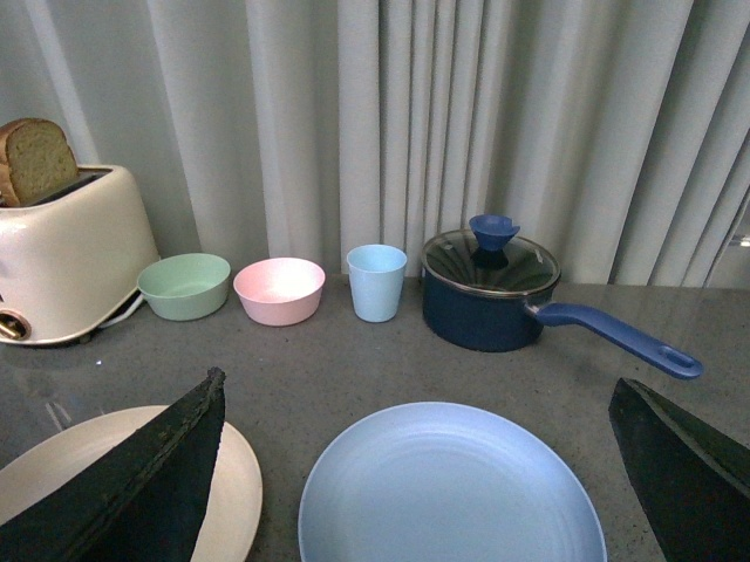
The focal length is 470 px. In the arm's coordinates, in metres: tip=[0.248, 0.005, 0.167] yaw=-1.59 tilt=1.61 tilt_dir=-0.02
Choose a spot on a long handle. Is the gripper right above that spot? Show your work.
Long handle: at (615, 341)
Spot straight below the gripper: below the picture
Offset right in the picture ~ 0.215 m
Offset up in the picture ~ 0.292 m
Picture right, in the arm's axes = (cos(yaw), sin(yaw)) = (cos(-1.59), sin(-1.59)) = (-0.019, -1.000)
Picture up, in the arm's axes = (-sin(yaw), cos(yaw)) = (1.000, -0.019)
Move = offset right * picture right + offset up * picture up = 0.215 * (-0.019, -1.000) + 0.292 * (1.000, -0.019) = (0.288, -0.221) m
Target = tip + move = (0.248, 0.005) + (0.288, -0.221) = (0.536, -0.216) m
Distance to move = sqrt(0.288**2 + (-0.221)**2) = 0.363 m
Lined up (within 0.02 m)? 0.363 >= 0.02, so no
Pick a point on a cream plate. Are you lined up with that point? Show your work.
Cream plate: at (234, 497)
Spot straight below the gripper: below the picture
Offset right in the picture ~ -0.123 m
Offset up in the picture ~ 0.163 m
Picture right, in the arm's axes = (cos(yaw), sin(yaw)) = (cos(-1.59), sin(-1.59)) = (-0.019, -1.000)
Picture up, in the arm's axes = (-sin(yaw), cos(yaw)) = (1.000, -0.019)
Move = offset right * picture right + offset up * picture up = -0.123 * (-0.019, -1.000) + 0.163 * (1.000, -0.019) = (0.165, 0.120) m
Target = tip + move = (0.248, 0.005) + (0.165, 0.120) = (0.413, 0.125) m
Distance to move = sqrt(0.165**2 + 0.120**2) = 0.204 m
Lined up (within 0.02 m)? 0.204 >= 0.02, so no
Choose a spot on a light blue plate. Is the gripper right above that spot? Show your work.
Light blue plate: at (451, 493)
Spot straight below the gripper: below the picture
Offset right in the picture ~ 0.047 m
Offset up in the picture ~ 0.183 m
Picture right, in the arm's axes = (cos(yaw), sin(yaw)) = (cos(-1.59), sin(-1.59)) = (-0.019, -1.000)
Picture up, in the arm's axes = (-sin(yaw), cos(yaw)) = (1.000, -0.019)
Move = offset right * picture right + offset up * picture up = 0.047 * (-0.019, -1.000) + 0.183 * (1.000, -0.019) = (0.182, -0.050) m
Target = tip + move = (0.248, 0.005) + (0.182, -0.050) = (0.430, -0.045) m
Distance to move = sqrt(0.182**2 + (-0.050)**2) = 0.189 m
Lined up (within 0.02 m)? 0.189 >= 0.02, so no
